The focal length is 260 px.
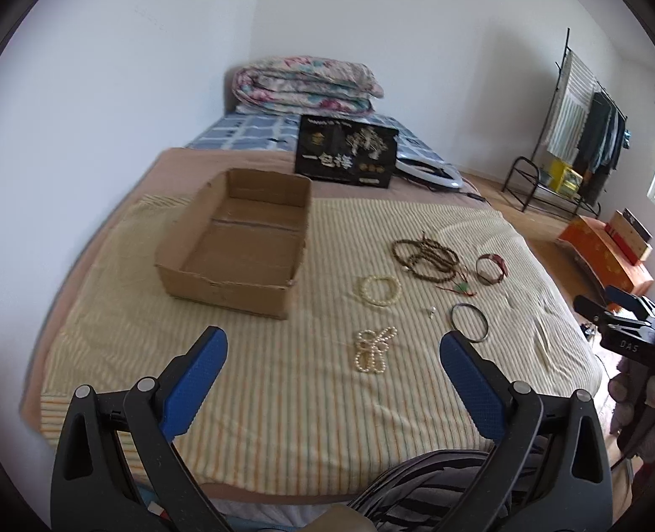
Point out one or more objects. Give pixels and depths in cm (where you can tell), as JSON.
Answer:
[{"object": "cream bead bracelet", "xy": [380, 289]}, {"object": "dark thin bangle", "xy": [469, 322]}, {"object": "red woven bangle", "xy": [491, 269]}, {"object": "pearl necklace", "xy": [372, 349]}, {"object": "black printed bag", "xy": [345, 150], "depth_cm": 54.6}, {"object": "empty cardboard box", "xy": [235, 240], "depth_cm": 37.8}]

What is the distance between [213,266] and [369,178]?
411mm

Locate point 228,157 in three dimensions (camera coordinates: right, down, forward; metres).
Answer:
(-0.266, -0.288, 0.614)

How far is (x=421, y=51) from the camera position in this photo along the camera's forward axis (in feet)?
4.023

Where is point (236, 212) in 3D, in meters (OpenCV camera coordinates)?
(-0.159, -0.092, 0.425)

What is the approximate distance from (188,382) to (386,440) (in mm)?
220

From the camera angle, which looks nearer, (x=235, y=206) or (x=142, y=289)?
(x=142, y=289)

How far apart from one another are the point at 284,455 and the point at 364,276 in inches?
10.19

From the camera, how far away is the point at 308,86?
1038 millimetres

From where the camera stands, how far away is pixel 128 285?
286 mm

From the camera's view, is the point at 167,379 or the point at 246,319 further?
the point at 246,319

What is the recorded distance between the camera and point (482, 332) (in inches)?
12.75

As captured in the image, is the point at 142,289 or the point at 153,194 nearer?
the point at 142,289

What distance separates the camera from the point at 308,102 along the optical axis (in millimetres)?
1086

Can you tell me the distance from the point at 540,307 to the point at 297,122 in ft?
3.681

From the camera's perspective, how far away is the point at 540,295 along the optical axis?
0.401 meters

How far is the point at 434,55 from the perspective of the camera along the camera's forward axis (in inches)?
48.79

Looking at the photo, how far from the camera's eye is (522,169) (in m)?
1.678
